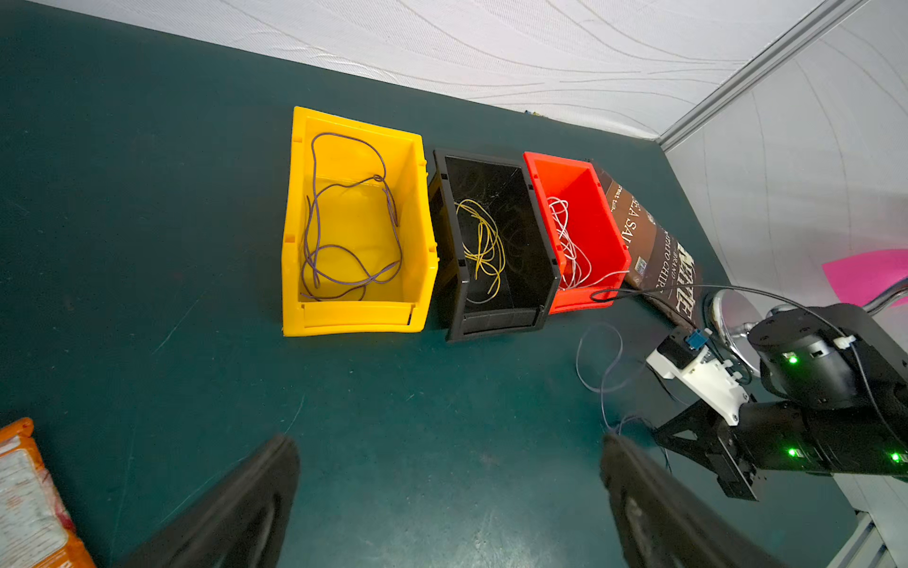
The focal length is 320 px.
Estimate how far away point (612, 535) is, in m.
0.331
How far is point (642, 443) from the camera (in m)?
0.391
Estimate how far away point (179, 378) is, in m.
0.240
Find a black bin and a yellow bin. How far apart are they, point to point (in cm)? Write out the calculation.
Black bin: pixel (487, 180), depth ≈ 38.3 cm
Yellow bin: pixel (392, 308), depth ≈ 28.1 cm
Offset across the image ≈ 16.5 cm
Depth offset = 38.3 - 28.1 = 10.2 cm
Straight-line distance = sqrt(offset across the image^2 + depth offset^2) = sqrt(16.5^2 + 10.2^2) = 19.4 cm
